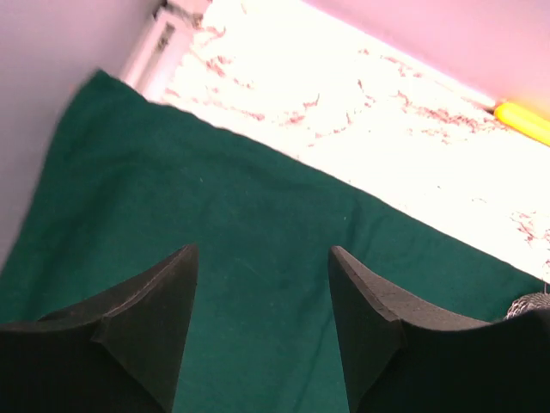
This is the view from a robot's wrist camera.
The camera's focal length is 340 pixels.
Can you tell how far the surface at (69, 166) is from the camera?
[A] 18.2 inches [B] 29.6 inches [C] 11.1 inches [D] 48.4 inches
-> [C]
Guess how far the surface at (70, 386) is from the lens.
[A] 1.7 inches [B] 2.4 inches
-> [B]
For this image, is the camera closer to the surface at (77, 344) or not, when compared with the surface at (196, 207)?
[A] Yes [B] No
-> [A]
